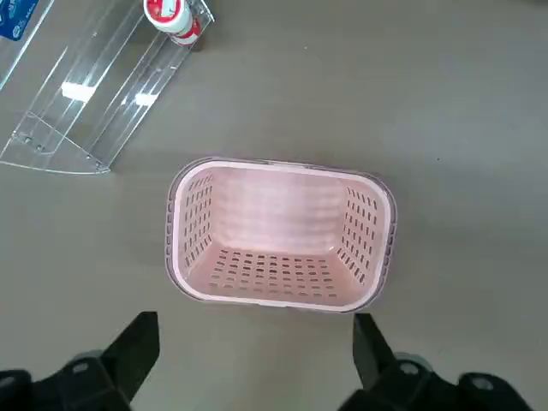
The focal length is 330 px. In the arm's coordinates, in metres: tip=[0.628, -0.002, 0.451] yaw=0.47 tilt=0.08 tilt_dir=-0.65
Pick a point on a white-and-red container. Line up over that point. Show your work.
White-and-red container: at (169, 16)
Going straight down, the gripper lands at: (266, 189)
Error right in the picture: about -0.121 m
Error up in the picture: about 0.244 m
Picture right, in the arm's axes = (cos(yaw), sin(yaw)) = (cos(0.47), sin(0.47)) = (0.892, 0.453)
Picture up, in the arm's axes = (-sin(yaw), cos(yaw)) = (-0.453, 0.892)
Move = error right * picture right + error up * picture up = -0.121 * (0.892, 0.453) + 0.244 * (-0.453, 0.892) = (-0.218, 0.163) m
New position = tip + move = (0.628, -0.002) + (-0.218, 0.163) = (0.410, 0.161) m
Distance to move = sqrt((-0.218)^2 + 0.163^2) = 0.272 m
Lined up to begin with (within 0.02 m)? 0.272 >= 0.02, so no
